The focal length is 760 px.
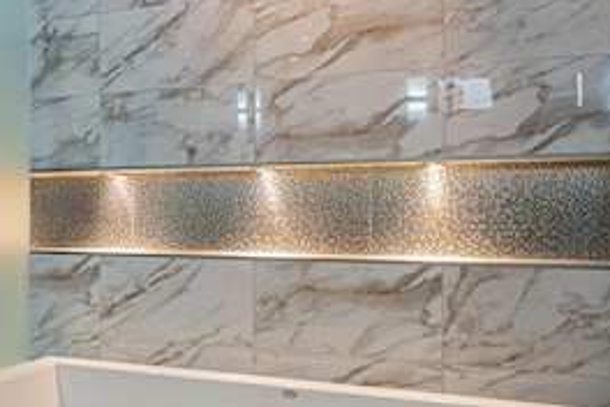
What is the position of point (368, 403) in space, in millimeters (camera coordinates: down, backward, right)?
(579, -2270, 170)

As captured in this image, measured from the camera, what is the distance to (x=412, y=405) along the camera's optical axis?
2246 mm

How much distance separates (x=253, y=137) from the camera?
256cm

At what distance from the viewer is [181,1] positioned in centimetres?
262

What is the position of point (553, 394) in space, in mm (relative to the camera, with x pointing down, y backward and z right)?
(554, -2388, 694)

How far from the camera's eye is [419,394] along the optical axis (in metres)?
2.30

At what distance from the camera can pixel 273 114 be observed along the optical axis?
8.34 feet

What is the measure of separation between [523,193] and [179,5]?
50.0 inches

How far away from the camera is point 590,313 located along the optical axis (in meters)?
2.37

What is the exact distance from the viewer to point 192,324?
8.61 feet

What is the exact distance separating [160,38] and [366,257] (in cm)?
104

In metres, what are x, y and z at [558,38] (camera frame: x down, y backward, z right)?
(-0.47, -2.36, 0.69)

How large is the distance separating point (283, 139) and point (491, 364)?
93 cm

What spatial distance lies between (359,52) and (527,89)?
50 cm

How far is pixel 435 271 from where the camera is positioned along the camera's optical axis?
245 centimetres

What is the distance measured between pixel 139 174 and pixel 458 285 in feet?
3.78

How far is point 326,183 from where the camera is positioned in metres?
2.59

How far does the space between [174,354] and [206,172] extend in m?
0.66
